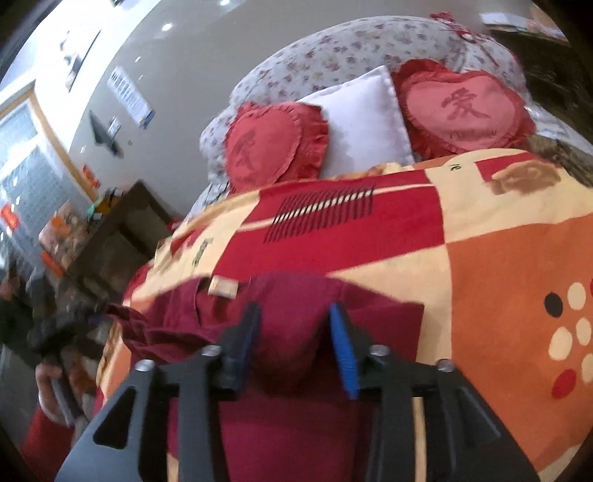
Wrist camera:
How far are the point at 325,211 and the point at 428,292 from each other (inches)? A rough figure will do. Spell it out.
seven inches
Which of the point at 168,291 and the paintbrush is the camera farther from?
no paintbrush in this image
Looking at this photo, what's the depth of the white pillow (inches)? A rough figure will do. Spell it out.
twenty inches
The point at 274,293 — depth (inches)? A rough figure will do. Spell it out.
eight inches
